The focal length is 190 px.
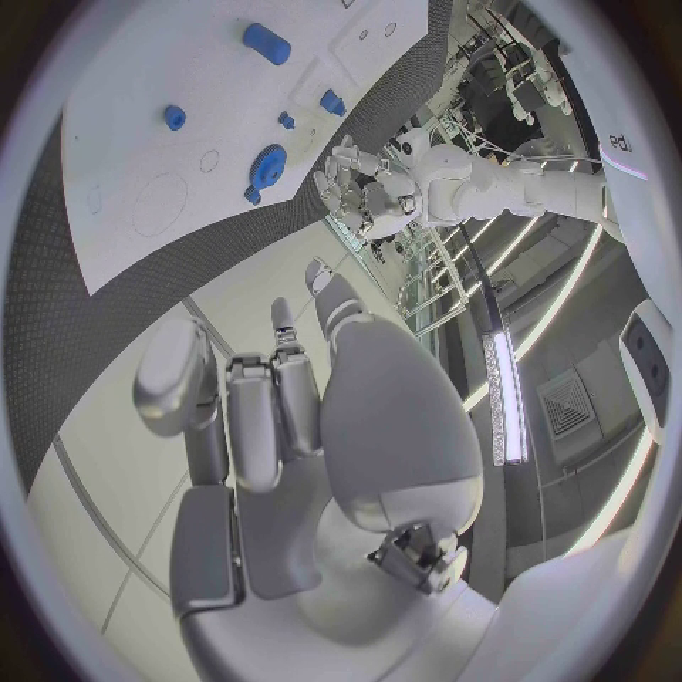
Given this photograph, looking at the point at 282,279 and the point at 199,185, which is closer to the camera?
the point at 199,185

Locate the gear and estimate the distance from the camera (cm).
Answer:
[267,169], 21.9 cm

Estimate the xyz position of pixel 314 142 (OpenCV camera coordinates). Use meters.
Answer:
(-0.037, -0.282, 0.271)

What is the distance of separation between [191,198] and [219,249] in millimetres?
152

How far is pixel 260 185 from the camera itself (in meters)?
0.236

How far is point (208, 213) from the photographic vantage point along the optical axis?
0.207 m

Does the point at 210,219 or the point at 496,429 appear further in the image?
the point at 496,429

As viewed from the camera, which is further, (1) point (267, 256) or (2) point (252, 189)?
(1) point (267, 256)

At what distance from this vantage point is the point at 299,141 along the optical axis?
0.239 m

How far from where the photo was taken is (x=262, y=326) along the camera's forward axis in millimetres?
959

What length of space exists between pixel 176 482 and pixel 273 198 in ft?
4.043

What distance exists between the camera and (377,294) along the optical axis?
1448 mm

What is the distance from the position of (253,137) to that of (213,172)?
0.058 metres

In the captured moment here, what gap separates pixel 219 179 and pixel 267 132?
0.076m

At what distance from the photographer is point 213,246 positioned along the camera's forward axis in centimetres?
28.0

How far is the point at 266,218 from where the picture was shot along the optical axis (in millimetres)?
373

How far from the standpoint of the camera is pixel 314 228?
4.421 feet

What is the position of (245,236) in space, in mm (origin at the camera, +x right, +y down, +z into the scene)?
(-189, -175, 354)
